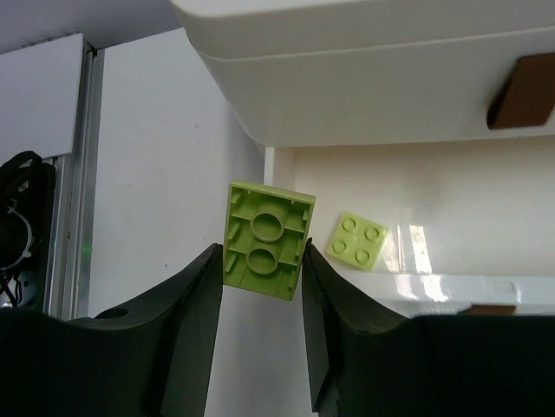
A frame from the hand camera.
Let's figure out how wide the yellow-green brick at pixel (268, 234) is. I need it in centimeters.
roughly 3.2 cm
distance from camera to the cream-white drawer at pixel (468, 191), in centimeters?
Close to 23.0 cm.
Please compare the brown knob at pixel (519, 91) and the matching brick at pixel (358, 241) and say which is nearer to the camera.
The brown knob is closest.
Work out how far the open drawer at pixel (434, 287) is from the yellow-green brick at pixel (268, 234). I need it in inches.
Best guess: 3.6 in.
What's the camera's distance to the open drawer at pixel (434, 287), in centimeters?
That's 16.5 cm.
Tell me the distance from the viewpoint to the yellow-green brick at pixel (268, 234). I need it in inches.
Looks like 5.3 in.
